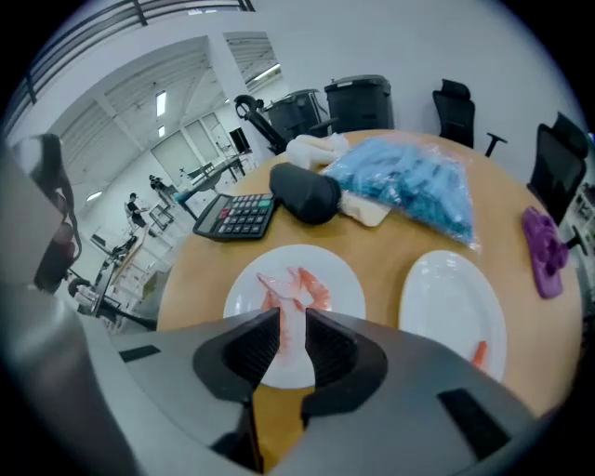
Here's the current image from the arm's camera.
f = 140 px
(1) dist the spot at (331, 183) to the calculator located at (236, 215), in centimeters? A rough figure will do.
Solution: around 18 cm
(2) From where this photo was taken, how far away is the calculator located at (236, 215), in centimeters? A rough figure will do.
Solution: around 25 cm
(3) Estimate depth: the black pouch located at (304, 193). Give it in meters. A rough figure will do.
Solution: around 0.17 m
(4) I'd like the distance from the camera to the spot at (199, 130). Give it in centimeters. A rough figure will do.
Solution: around 346 cm
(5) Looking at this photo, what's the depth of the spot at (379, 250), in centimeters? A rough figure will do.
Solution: around 15 cm
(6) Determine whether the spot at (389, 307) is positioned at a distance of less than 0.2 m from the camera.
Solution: yes
